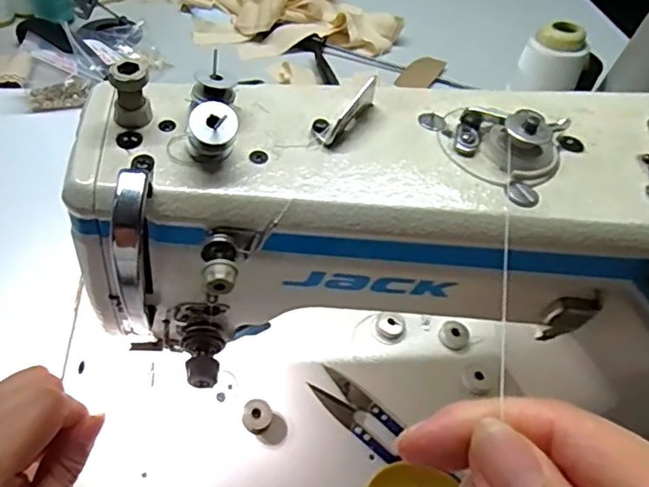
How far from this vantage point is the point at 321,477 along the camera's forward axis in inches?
15.53

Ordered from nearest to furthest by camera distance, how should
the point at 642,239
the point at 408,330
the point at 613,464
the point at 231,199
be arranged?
the point at 613,464 → the point at 231,199 → the point at 642,239 → the point at 408,330

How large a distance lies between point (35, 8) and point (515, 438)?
0.738 m

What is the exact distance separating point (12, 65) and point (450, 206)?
23.16 inches

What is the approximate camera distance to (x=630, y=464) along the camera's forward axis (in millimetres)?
171

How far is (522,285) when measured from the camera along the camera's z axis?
276 millimetres

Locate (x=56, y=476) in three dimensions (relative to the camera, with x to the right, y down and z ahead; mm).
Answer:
(-144, 123, 300)

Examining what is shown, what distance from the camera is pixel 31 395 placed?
0.986ft

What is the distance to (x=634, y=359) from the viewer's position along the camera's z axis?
317 mm

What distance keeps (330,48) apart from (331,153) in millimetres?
510

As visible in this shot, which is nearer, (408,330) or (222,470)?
(222,470)

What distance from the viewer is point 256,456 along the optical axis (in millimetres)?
392

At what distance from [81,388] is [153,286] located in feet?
0.558

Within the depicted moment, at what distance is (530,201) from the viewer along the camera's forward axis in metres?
0.255

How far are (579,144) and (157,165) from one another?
0.634 feet

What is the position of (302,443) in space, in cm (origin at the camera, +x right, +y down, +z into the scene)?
(-1.8, 13.1, 40.3)

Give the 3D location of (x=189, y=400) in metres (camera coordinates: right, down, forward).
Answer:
(-0.097, 0.108, 0.404)

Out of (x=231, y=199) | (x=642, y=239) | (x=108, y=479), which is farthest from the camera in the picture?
(x=108, y=479)

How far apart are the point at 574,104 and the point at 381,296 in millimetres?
138

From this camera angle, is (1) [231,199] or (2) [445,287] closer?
(1) [231,199]

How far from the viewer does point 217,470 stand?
384 millimetres

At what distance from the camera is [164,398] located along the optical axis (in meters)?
0.402

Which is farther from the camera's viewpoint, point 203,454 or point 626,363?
point 203,454
